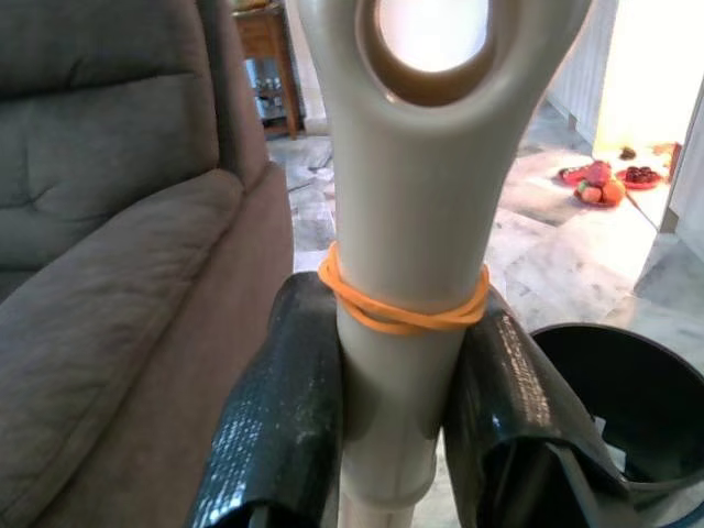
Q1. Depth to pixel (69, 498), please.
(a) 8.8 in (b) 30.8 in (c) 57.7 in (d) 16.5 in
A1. d

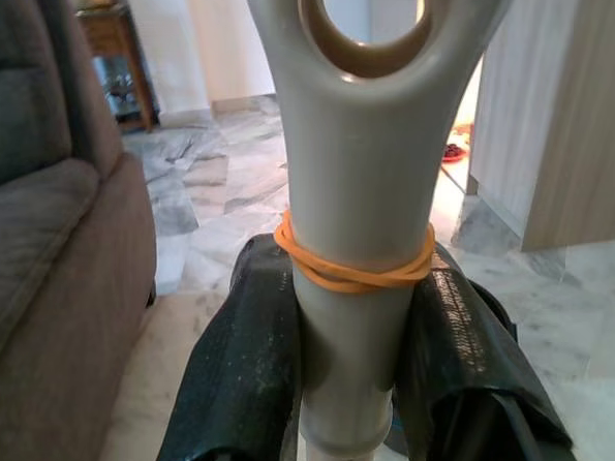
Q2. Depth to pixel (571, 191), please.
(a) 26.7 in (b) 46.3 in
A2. b

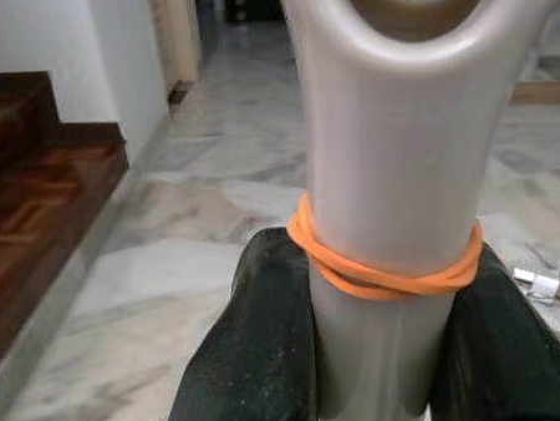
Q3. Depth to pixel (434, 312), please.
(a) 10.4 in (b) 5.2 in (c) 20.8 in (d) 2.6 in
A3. d

